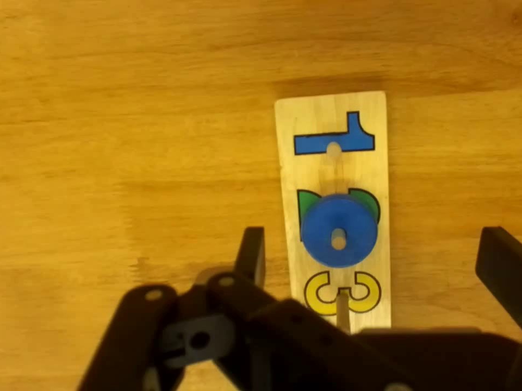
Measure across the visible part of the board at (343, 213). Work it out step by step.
Real size ~ 5.4 cm
Edges: (284, 217), (388, 210)
Size in pixels = sqrt((388 - 284)**2 + (217 - 210)**2) = 104 px
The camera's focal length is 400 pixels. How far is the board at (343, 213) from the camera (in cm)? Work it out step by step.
Distance from the camera = focal length * real size / size in pixels = 400 * 5.4 / 104 = 20.8 cm
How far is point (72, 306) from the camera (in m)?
0.242
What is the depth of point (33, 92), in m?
0.209
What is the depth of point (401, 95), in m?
0.196
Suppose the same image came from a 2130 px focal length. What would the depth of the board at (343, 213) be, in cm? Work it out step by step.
Distance from the camera = focal length * real size / size in pixels = 2130 * 5.4 / 104 = 110.6 cm
